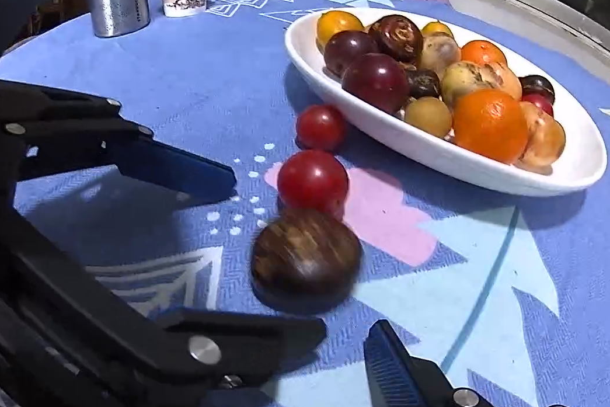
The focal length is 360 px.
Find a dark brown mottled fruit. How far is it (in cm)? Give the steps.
Position in the image: (306, 254)
Edge pixels: (251, 252), (358, 271)
Apparent size = √((358 - 251)² + (271 - 252)²) = 109 px
Physical size ≈ 4.0 cm
Depth = focal length · physical size / apparent size = 360 · 4.0 / 109 = 13.2 cm
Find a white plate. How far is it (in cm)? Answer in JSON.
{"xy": [413, 146], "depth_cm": 15.7}
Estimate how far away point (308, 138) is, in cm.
18.9
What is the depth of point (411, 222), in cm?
16.5
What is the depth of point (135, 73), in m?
0.271
